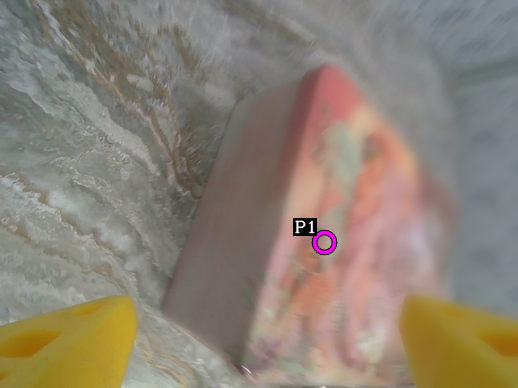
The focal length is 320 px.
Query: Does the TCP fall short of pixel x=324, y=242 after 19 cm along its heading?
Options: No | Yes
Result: No
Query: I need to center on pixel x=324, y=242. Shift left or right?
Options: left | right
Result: right
